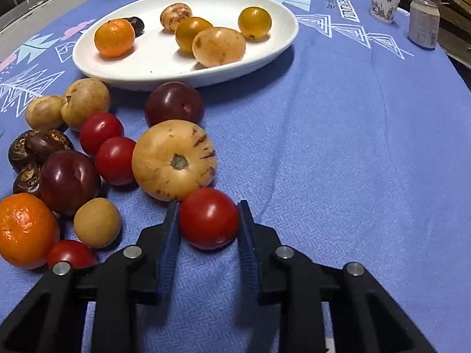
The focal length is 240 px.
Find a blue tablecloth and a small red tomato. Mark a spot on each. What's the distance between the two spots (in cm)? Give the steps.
Blue tablecloth: pixel (345, 147), depth ≈ 15.0 cm
Small red tomato: pixel (209, 219), depth ≈ 10.2 cm
Gap in the image plane ≈ 10.5 cm
Depth gap = 15.0 - 10.2 = 4.8 cm
Total distance = √(gap in the image plane² + depth gap²) = √(10.5² + 4.8²) = 11.5 cm
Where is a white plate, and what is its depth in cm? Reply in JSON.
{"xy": [272, 51], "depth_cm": 17.0}
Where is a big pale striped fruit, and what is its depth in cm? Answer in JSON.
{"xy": [175, 160], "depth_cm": 12.1}
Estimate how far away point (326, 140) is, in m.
0.156
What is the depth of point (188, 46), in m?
0.211
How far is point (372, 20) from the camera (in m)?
0.320
